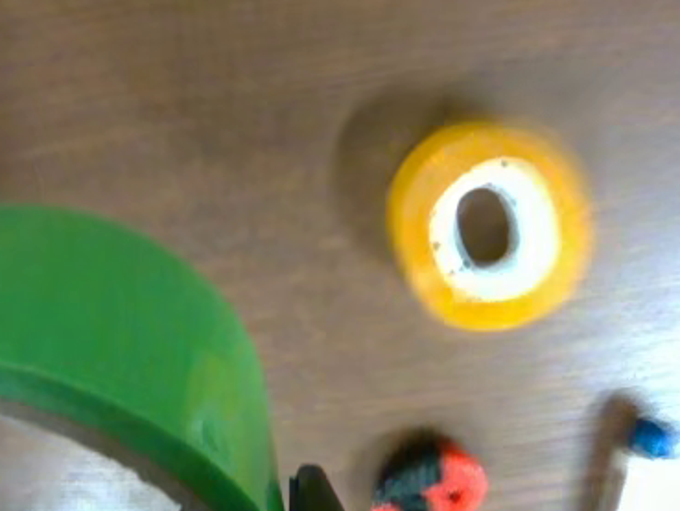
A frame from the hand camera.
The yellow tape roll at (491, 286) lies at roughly seventeen centimetres from the camera.
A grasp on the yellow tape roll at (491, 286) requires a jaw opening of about five centimetres.
